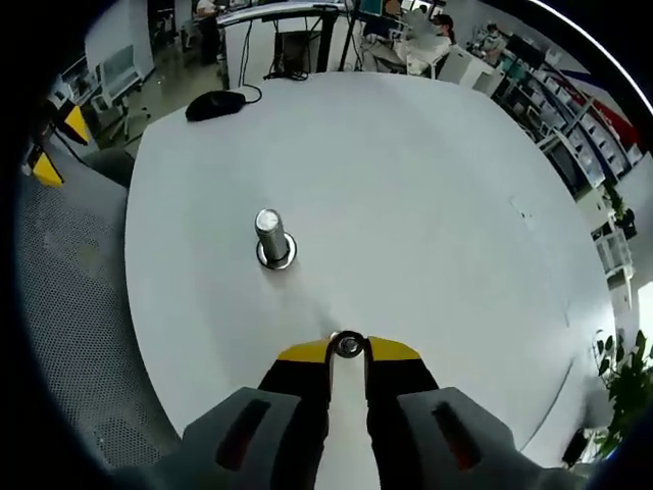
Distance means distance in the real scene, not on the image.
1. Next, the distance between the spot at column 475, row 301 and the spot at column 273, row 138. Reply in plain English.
Somewhere around 32.7 cm.
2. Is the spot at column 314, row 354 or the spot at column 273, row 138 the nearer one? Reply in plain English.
Pretty sure it's the spot at column 314, row 354.
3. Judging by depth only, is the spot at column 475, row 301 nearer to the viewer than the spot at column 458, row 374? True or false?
false
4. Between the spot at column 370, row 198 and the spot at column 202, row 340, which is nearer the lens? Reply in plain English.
That's the spot at column 202, row 340.
